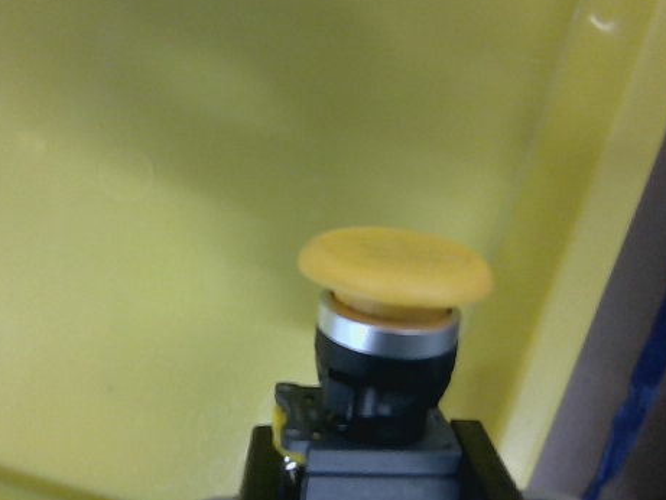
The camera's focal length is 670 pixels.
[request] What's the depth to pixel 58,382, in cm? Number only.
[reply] 21
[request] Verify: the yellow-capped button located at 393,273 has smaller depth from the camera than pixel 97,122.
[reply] yes
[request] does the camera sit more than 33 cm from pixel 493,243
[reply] no
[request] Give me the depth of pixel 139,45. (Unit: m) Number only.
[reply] 0.20
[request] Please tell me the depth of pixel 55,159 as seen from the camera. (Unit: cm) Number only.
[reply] 20
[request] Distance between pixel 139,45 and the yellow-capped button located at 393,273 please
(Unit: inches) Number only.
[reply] 4
